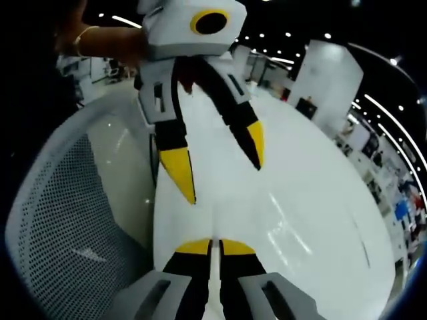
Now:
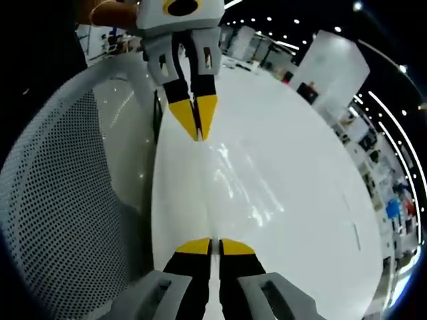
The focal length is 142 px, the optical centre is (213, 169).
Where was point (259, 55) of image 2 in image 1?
[256, 74]
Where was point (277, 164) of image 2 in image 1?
[280, 195]
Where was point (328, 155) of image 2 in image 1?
[333, 172]
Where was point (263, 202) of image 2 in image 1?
[266, 239]
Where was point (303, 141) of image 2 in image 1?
[306, 164]
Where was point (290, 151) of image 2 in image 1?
[294, 178]
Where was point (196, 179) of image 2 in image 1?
[197, 222]
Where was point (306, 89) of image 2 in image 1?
[305, 104]
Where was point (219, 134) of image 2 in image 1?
[219, 170]
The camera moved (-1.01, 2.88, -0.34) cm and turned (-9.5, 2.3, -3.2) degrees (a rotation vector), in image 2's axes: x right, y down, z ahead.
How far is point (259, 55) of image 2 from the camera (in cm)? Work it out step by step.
Same point in image 1: (256, 74)
Lens distortion: too large to triangulate
Depth by eye ≈ 347.2 cm
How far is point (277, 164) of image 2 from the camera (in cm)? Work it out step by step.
Same point in image 1: (280, 195)
Lens distortion: too large to triangulate
Depth by eye ≈ 29.5 cm
